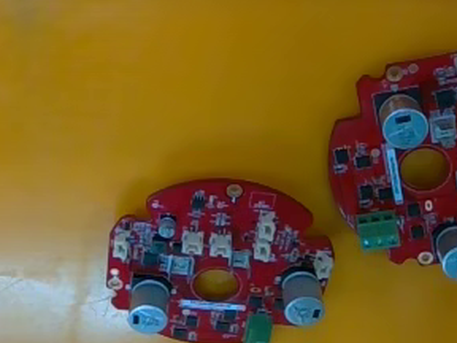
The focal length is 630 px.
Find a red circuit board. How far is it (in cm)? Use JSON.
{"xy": [175, 221], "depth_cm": 24.3}
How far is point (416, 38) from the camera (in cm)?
23.7
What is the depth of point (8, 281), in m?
0.269
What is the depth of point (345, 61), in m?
0.239
